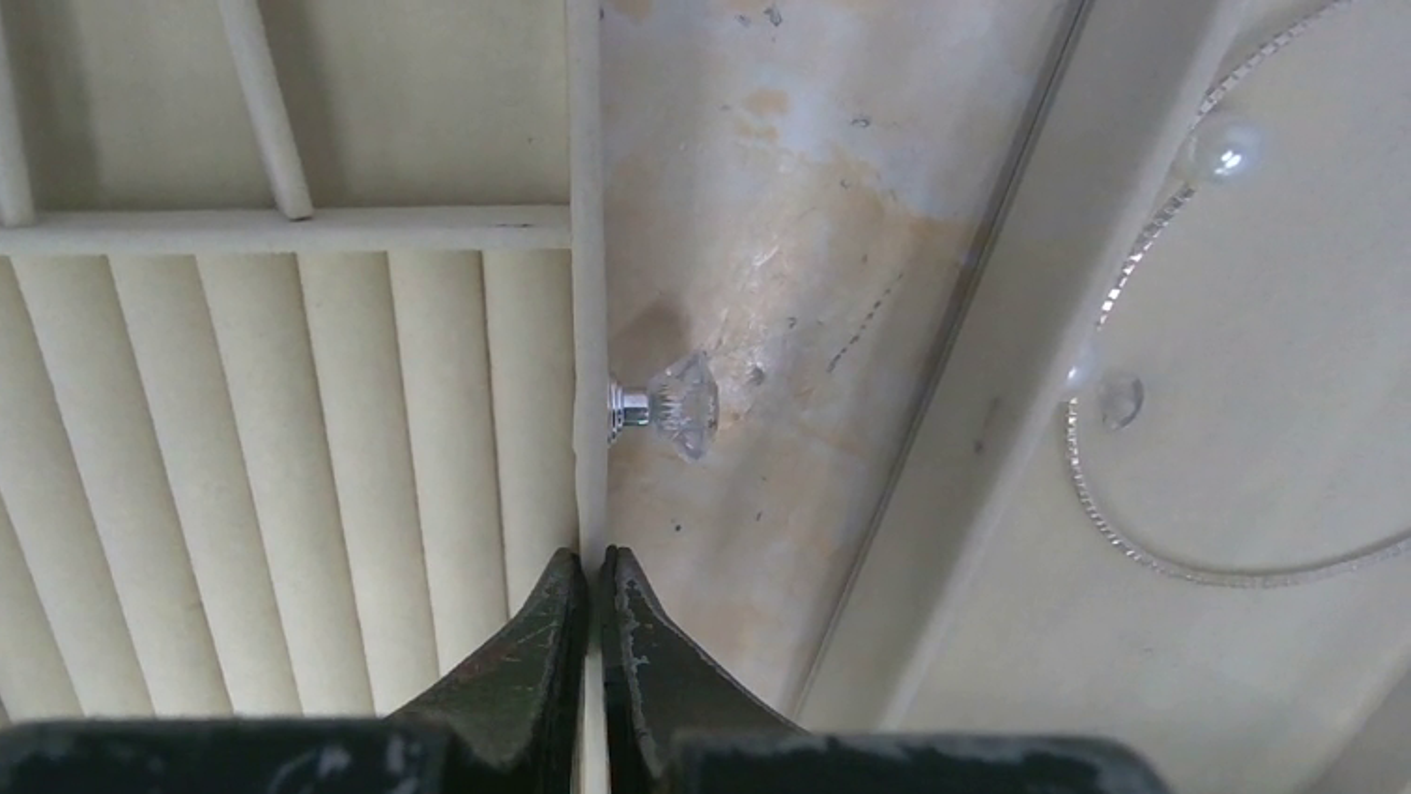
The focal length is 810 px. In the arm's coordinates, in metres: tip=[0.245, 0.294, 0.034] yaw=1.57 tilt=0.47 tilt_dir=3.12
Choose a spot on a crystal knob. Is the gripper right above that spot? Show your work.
Crystal knob: pixel (669, 406)
Going straight down, the gripper lands at: (598, 519)
Error right in the image ≈ 0.013 m
Error up in the image ≈ 0.025 m
Image right, in the arm's axes = (cos(yaw), sin(yaw)) = (cos(1.57), sin(1.57)) = (0.001, 1.000)
Image up, in the arm's axes = (-sin(yaw), cos(yaw)) = (-1.000, 0.001)
Move = error right × image right + error up × image up = 0.013 × (0.001, 1.000) + 0.025 × (-1.000, 0.001) = (-0.025, 0.013) m
New position = tip + move = (0.245, 0.294) + (-0.025, 0.013) = (0.220, 0.307) m
Length of the move = √((-0.025)² + 0.013²) = 0.028 m
Lined up (within 0.02 m)? 0.028 ≥ 0.02, so no
